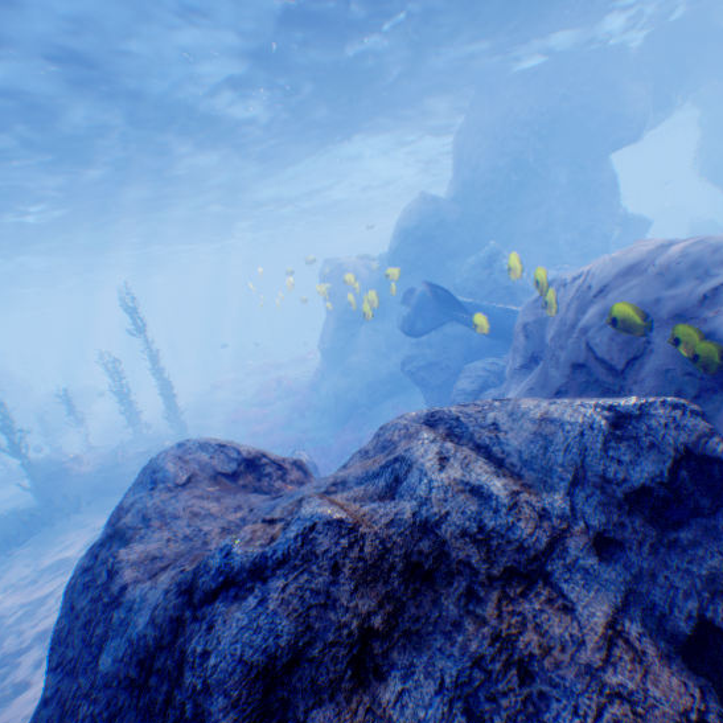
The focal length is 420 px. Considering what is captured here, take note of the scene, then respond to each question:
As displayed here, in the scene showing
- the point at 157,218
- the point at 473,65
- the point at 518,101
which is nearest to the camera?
the point at 473,65

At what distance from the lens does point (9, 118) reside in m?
14.5

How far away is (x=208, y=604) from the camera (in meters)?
1.90

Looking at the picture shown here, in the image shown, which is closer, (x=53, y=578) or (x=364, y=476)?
(x=364, y=476)

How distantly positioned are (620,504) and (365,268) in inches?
933

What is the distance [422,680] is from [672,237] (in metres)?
57.2

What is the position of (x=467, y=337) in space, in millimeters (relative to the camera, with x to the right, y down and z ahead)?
(4178, -895, 16454)

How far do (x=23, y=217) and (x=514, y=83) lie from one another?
26.1m

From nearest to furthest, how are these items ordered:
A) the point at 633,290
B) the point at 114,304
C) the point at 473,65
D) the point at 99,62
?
the point at 633,290 < the point at 99,62 < the point at 473,65 < the point at 114,304

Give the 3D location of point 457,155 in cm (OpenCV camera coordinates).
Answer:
(507, -1064, 2228)

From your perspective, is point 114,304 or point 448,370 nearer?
point 448,370

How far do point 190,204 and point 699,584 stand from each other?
105 feet

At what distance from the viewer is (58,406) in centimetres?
3158

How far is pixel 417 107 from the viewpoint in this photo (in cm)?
2224

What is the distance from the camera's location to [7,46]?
37.5 ft

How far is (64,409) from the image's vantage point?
105ft

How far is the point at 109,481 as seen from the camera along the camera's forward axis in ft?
53.7

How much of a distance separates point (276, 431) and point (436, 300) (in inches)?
479

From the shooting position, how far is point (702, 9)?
1918 cm

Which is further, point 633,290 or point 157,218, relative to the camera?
point 157,218

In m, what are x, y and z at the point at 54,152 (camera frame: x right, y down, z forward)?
(-11.91, -8.09, 17.47)

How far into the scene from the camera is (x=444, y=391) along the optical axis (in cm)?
1627

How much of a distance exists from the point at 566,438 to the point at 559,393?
3433 mm
